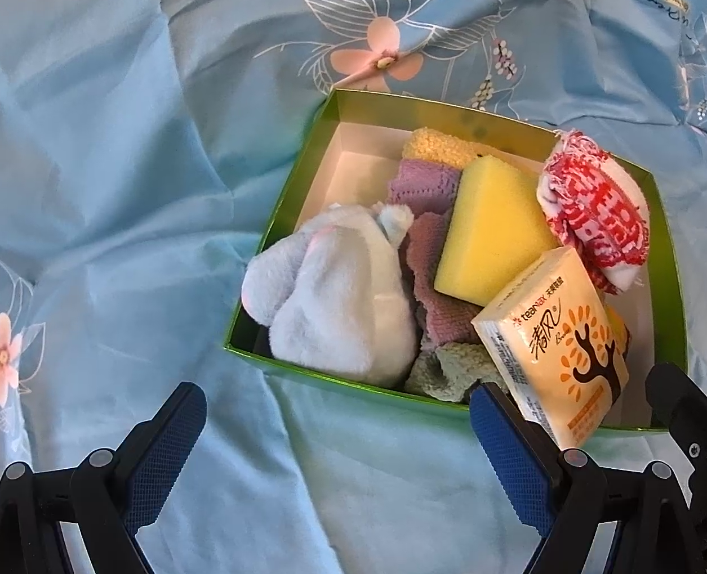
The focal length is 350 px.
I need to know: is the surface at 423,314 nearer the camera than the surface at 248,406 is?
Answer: yes
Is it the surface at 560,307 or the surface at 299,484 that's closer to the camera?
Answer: the surface at 560,307
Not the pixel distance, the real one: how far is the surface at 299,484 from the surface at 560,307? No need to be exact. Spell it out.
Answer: eighteen centimetres
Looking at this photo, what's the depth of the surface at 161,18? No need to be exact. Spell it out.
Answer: thirteen centimetres
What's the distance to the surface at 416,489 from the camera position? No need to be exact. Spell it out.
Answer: nineteen centimetres
